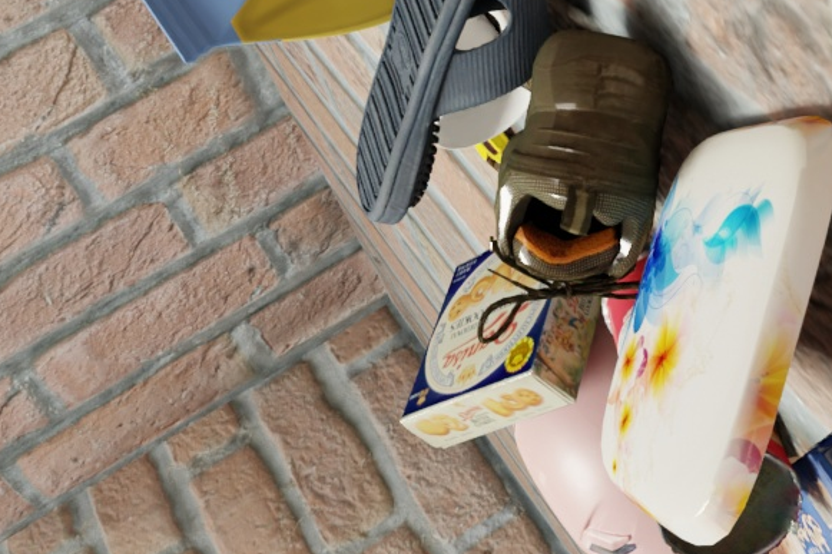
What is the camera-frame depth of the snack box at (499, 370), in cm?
91.8
